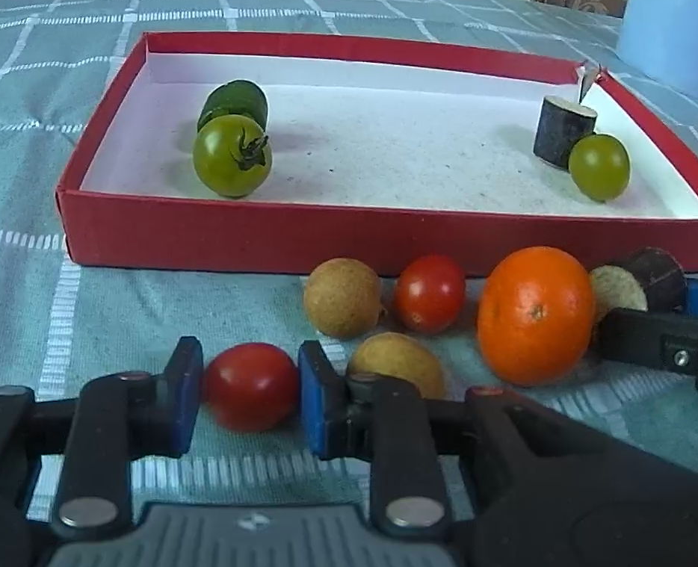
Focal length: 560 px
Input: What depth does the camera see the green round fruit at (599, 167) at? Report lengths in cm.
Output: 26.6 cm
Input: Tell me: the tray at (344, 238) or pixel (104, 361), which is nearer the camera?
Output: Pixel (104, 361)
Input: Say whether the red cherry tomato at (252, 388) sits closer to the lens than the dark cylinder at (564, 130) does. (yes/no)
Output: Yes
Input: Could you tell me how far apart the red cherry tomato at (252, 388) and the dark cylinder at (564, 130) really are? Report lengths in cm.
Output: 23.8 cm
Input: How far into the scene is the green tomato at (232, 156), counting from the camera? Report lengths in cm.
Output: 21.8 cm
